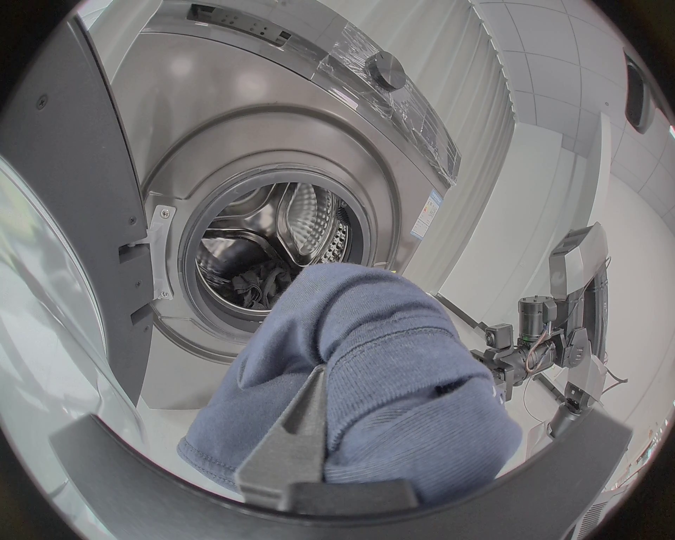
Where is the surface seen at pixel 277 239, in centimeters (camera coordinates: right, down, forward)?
(-18.0, -8.8, 54.0)

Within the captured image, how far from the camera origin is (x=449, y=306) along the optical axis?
7.372 ft

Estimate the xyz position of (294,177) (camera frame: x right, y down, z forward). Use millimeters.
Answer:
(-51, -111, 205)

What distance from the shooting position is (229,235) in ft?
1.524

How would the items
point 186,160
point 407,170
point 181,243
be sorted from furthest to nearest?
point 407,170, point 181,243, point 186,160

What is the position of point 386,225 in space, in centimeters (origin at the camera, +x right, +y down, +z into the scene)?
(9.6, -8.2, 33.5)

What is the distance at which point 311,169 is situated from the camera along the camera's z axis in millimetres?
210

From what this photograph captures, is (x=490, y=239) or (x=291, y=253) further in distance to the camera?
(x=490, y=239)

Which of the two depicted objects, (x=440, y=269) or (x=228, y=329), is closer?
(x=228, y=329)

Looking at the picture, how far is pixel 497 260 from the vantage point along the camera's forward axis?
1852mm

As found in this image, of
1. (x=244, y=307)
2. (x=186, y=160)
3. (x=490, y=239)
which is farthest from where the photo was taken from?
(x=490, y=239)

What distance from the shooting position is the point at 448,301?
2.269 m

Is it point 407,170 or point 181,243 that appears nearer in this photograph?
point 181,243

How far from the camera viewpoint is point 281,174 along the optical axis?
19.4 centimetres

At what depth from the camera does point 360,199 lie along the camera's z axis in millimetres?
276

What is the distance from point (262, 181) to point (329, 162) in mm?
92

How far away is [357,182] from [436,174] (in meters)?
0.193

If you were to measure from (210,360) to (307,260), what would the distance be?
432 millimetres

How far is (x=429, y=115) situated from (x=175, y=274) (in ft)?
1.527

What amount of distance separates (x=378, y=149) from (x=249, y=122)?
17.7 centimetres

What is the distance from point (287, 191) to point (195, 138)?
0.354 m

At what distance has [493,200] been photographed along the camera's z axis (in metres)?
1.837

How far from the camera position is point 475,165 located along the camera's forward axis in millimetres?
1339
